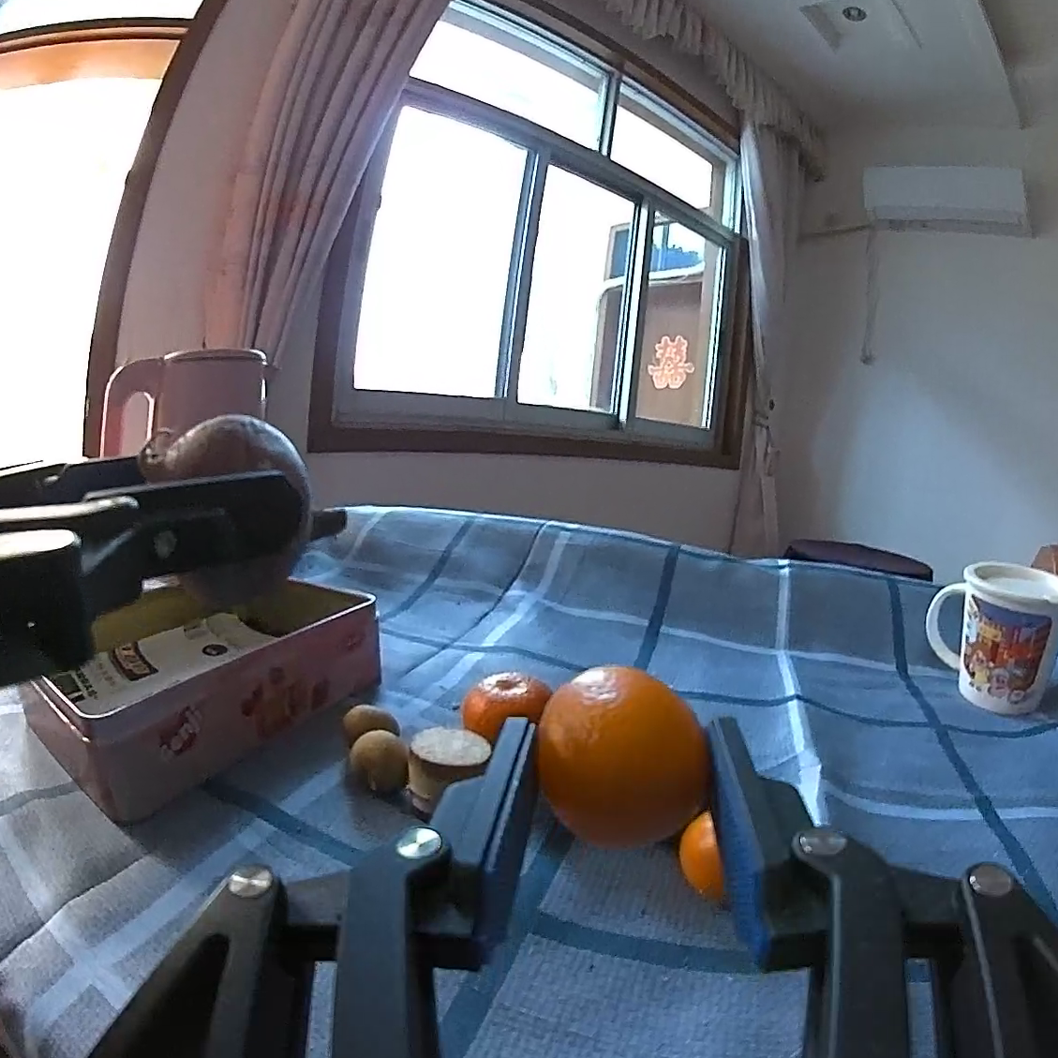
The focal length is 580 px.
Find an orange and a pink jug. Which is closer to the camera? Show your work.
Orange: pixel (620, 748), depth: about 10.3 cm
Pink jug: pixel (199, 384), depth: about 40.8 cm
Compare the depths: 10.3 < 40.8
Closer to the camera: orange
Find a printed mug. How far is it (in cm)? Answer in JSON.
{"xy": [1016, 612], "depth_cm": 32.6}
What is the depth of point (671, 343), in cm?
223.6
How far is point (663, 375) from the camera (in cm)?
224.5
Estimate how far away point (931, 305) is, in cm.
206.0
